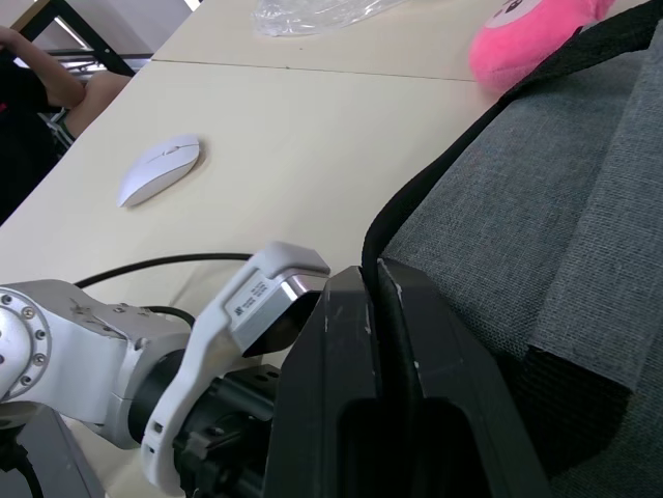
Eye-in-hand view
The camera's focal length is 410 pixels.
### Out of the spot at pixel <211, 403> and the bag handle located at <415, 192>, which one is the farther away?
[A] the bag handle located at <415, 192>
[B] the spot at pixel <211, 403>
B

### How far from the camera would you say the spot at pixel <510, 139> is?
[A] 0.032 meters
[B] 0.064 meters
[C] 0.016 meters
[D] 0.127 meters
D

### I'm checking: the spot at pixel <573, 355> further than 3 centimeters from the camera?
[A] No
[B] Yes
B

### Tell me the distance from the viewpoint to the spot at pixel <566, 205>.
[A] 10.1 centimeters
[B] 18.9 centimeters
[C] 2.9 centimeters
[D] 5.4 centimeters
A

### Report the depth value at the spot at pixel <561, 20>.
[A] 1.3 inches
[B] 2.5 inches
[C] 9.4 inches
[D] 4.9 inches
C

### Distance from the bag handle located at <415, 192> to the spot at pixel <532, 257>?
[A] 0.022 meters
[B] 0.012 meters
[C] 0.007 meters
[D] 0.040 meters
D

